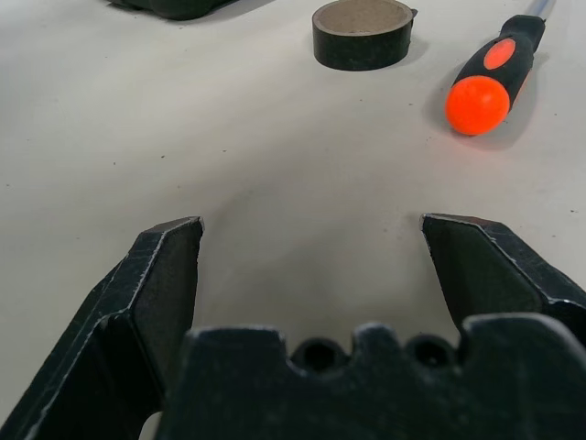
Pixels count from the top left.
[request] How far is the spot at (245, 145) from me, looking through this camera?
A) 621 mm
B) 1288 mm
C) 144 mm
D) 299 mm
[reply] C
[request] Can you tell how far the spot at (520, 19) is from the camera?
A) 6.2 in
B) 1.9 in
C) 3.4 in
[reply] A
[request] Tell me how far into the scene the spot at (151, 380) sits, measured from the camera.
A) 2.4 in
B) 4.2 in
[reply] A
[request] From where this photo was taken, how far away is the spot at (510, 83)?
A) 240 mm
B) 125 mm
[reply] B
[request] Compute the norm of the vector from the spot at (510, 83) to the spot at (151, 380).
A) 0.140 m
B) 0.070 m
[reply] A
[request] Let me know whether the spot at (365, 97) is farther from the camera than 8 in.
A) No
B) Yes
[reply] A
